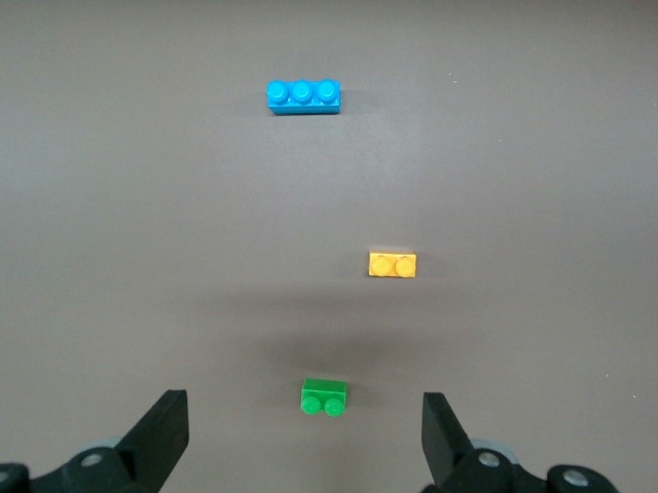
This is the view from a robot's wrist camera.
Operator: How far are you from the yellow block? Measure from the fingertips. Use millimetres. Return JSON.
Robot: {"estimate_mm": 381}
